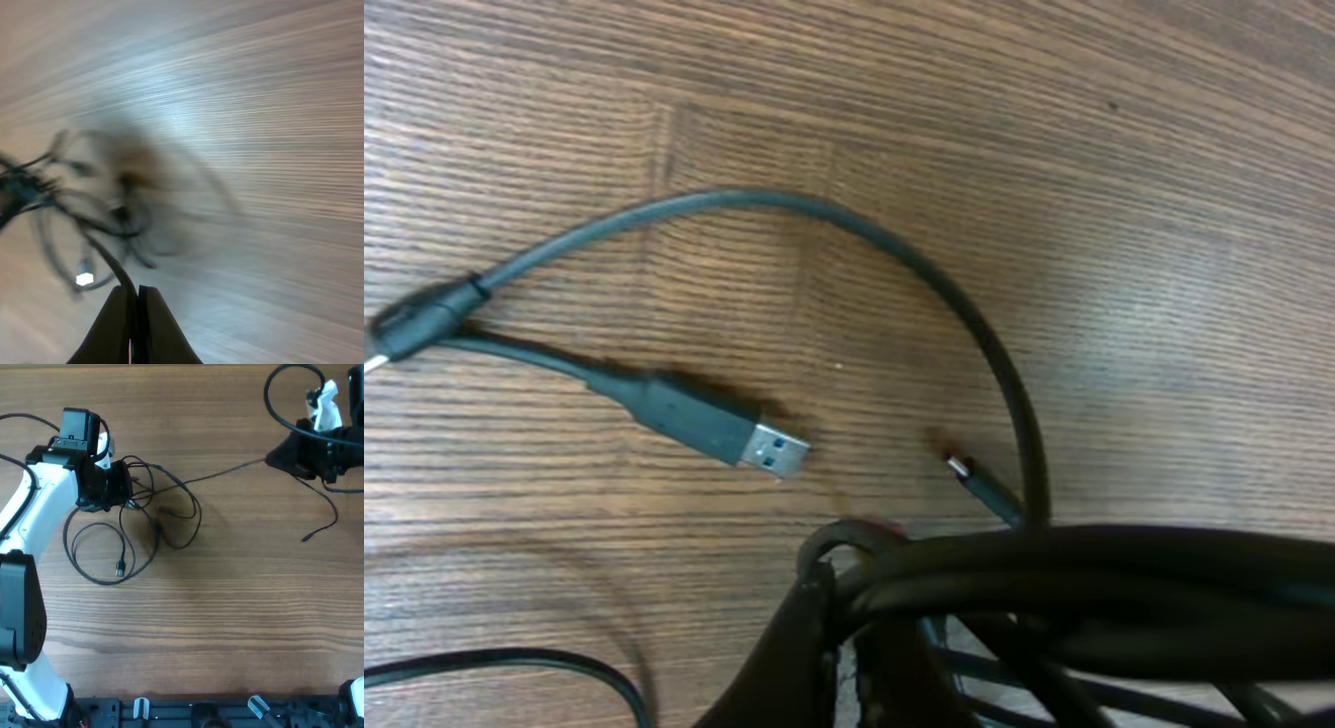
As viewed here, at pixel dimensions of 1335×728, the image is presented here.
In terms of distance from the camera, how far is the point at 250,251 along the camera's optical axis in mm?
301

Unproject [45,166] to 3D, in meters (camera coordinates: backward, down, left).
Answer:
(-0.457, -0.023, 0.200)

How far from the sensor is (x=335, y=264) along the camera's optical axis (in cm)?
26.5

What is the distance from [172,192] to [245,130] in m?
0.098

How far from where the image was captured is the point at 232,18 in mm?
277

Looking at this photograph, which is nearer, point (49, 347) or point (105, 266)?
point (105, 266)

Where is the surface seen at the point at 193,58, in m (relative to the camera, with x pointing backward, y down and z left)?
(-0.302, -0.113, -0.010)

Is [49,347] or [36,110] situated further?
[49,347]

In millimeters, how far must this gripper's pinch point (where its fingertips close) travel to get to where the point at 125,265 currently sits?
311

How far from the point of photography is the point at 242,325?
0.317 metres

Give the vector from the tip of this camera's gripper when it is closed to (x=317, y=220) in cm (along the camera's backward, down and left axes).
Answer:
(-17.3, -0.5, -11.6)

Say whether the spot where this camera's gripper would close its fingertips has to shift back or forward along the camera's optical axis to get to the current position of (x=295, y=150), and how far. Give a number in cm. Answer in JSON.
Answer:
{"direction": "forward", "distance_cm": 17.4}

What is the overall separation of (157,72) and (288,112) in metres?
0.135

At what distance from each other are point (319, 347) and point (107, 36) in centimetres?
36.0

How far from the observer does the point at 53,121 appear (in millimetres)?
431

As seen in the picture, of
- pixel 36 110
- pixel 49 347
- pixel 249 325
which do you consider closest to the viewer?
pixel 249 325

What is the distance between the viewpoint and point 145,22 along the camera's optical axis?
0.325m

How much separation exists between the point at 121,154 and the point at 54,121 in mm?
132

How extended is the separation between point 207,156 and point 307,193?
9.1 centimetres

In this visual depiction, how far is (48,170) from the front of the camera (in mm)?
455

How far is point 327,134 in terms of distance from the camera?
25.5 centimetres

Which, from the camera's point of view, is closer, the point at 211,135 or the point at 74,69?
the point at 211,135

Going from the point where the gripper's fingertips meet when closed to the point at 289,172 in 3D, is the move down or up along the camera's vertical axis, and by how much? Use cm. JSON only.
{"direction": "up", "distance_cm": 4.2}

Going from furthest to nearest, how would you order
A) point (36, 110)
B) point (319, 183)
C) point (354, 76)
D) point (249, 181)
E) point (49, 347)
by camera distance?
point (49, 347)
point (36, 110)
point (249, 181)
point (319, 183)
point (354, 76)

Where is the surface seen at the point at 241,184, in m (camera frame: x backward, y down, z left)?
(-0.297, 0.002, -0.050)

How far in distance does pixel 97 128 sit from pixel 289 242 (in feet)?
0.796

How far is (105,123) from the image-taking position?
37.6 centimetres
